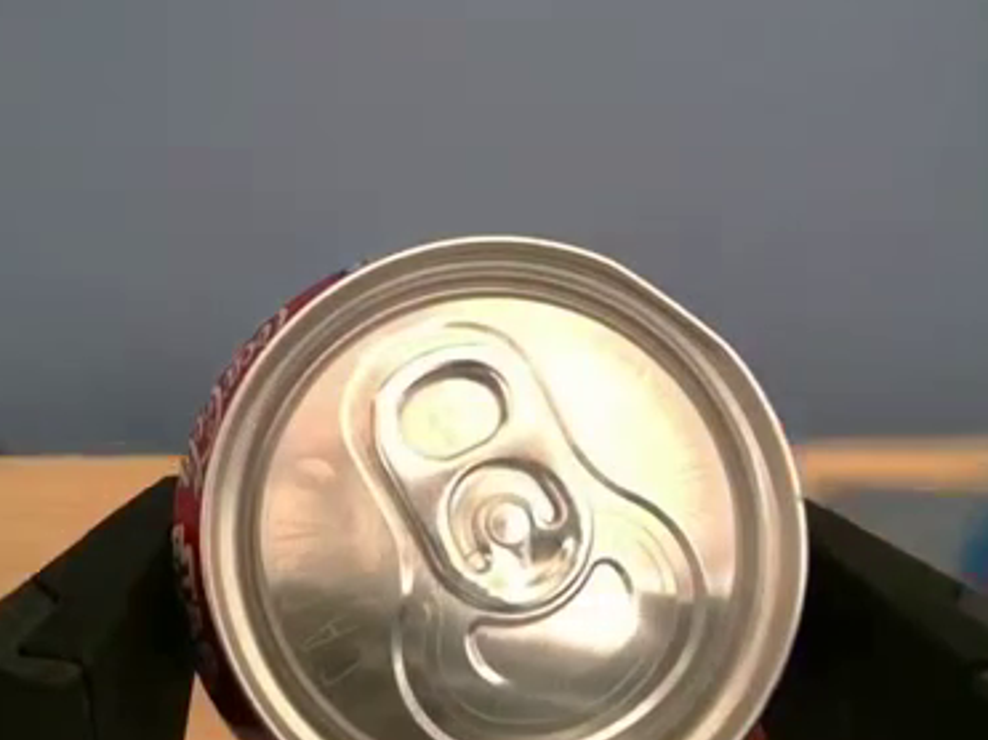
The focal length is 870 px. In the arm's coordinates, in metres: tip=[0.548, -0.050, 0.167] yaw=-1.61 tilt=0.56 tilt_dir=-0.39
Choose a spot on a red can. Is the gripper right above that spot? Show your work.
Red can: at (501, 544)
Spot straight below the gripper: (473, 522)
Error right in the image ≈ -0.008 m (measured in the arm's xy plane; from this camera angle, the point appears right of the landing spot)
Error up in the image ≈ -0.001 m
Image right, in the arm's axes = (cos(yaw), sin(yaw)) = (cos(-1.61), sin(-1.61)) = (-0.039, -0.999)
Image up, in the arm's axes = (-sin(yaw), cos(yaw)) = (0.999, -0.039)
Move = error right × image right + error up × image up = -0.008 × (-0.039, -0.999) + (-0.001) × (0.999, -0.039) = (-0.001, 0.008) m
Target = tip + move = (0.548, -0.050) + (-0.001, 0.008) = (0.547, -0.042) m
Length of the move = √((-0.001)² + 0.008²) = 0.008 m
Lined up (within 0.02 m)? 0.008 < 0.02, so yes
